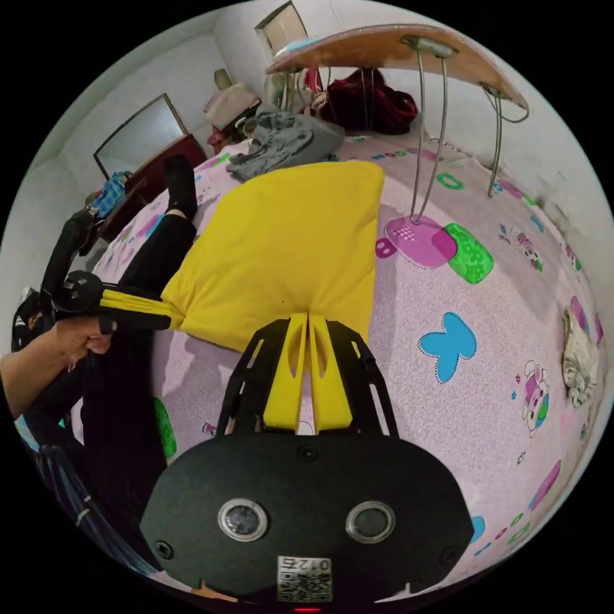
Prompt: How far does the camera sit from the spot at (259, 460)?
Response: roughly 41 mm

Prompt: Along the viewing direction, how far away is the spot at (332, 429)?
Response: roughly 58 mm

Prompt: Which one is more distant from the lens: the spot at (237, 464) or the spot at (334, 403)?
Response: the spot at (334, 403)

